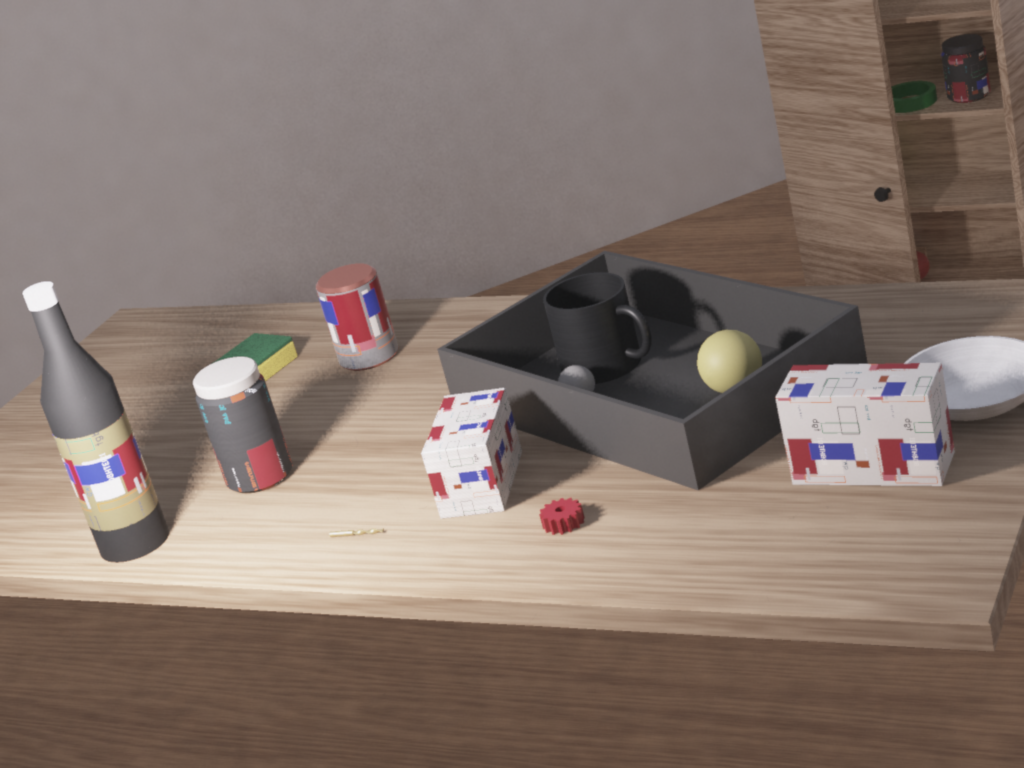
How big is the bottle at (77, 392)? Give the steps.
Physical size ≈ 30.8 cm
Edge pixels: (35, 284), (141, 557)
Size in pixels = √((141 − 35)² + (557 − 284)²) = 293 px
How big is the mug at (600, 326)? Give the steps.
Physical size ≈ 10.2 cm
Edge pixels: (553, 338), (642, 316)
Size in pixels = √((642 − 553)² + (338 − 316)²) = 92 px
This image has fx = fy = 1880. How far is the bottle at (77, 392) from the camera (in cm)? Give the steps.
Distance from the camera = focal length × physical size ÷ size in pixels = 1880 × 30.8 ÷ 293 = 197.6 cm
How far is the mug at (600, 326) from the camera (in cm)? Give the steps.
Distance from the camera = focal length × physical size ÷ size in pixels = 1880 × 10.2 ÷ 92 = 208.4 cm
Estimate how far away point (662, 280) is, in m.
2.130
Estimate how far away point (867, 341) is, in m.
2.005
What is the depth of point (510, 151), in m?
4.526
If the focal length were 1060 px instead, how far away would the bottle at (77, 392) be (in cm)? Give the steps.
Distance from the camera = focal length × physical size ÷ size in pixels = 1060 × 30.8 ÷ 293 = 111.4 cm
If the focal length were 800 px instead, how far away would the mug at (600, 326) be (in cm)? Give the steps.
Distance from the camera = focal length × physical size ÷ size in pixels = 800 × 10.2 ÷ 92 = 88.7 cm
